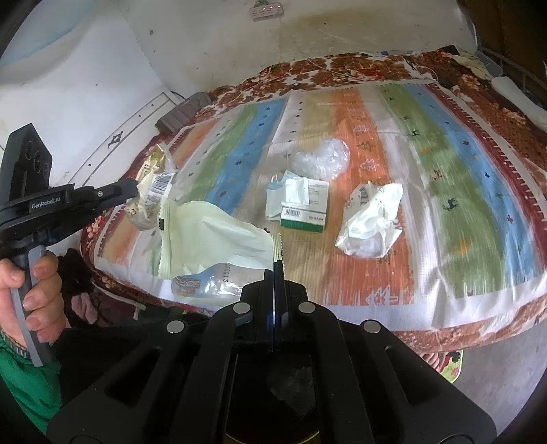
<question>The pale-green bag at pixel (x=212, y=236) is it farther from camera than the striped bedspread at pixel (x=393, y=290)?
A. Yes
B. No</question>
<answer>B.</answer>
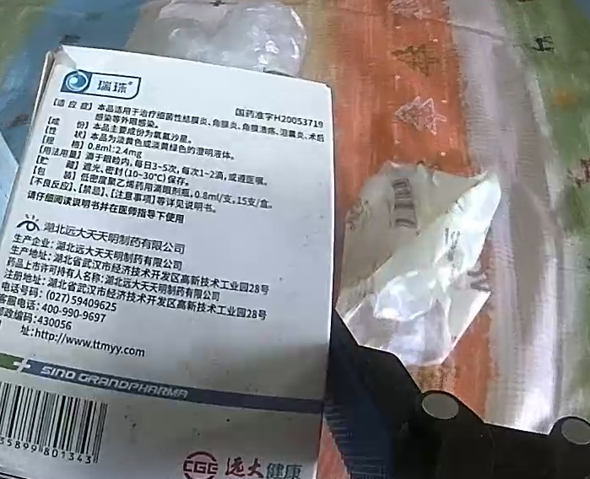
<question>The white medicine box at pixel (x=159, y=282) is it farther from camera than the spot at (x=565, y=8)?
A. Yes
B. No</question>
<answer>B.</answer>
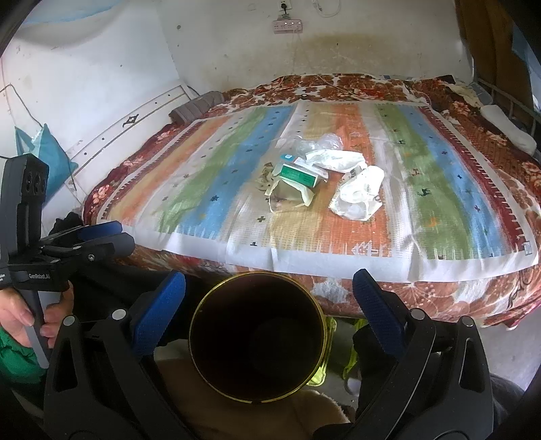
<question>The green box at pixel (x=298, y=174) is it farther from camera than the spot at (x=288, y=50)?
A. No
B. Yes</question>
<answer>A.</answer>
